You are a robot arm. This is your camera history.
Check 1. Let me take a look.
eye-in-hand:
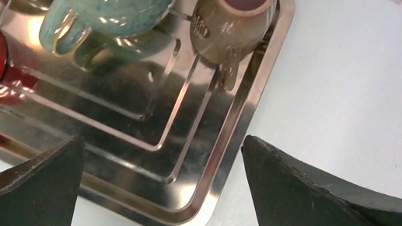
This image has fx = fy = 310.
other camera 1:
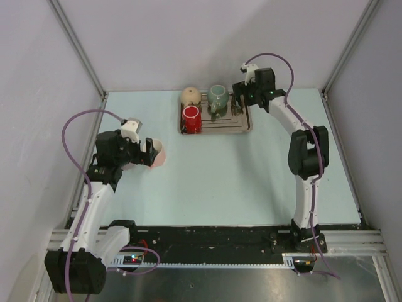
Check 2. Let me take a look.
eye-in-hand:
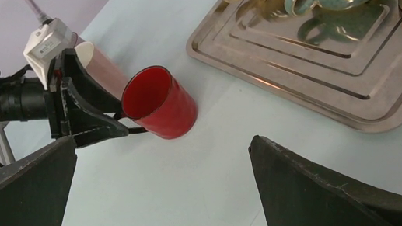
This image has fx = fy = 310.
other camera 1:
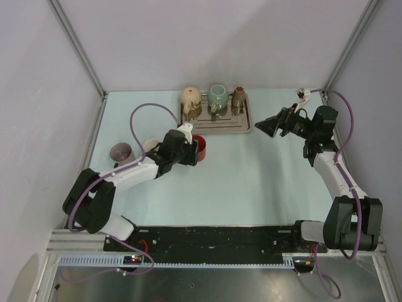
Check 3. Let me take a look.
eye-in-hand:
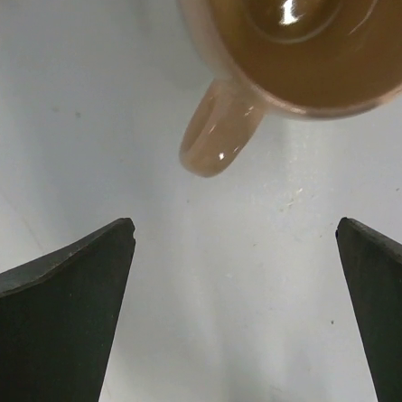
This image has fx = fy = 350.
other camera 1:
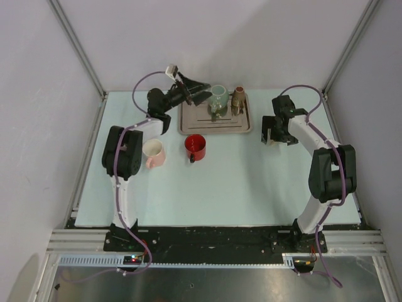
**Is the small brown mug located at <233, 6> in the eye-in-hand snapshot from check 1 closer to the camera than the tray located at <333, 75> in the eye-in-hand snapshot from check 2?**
Yes

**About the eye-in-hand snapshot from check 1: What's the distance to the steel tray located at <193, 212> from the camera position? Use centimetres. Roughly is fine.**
Roughly 27 cm

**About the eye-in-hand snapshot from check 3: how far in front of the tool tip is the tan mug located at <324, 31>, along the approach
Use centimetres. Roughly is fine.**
Roughly 9 cm

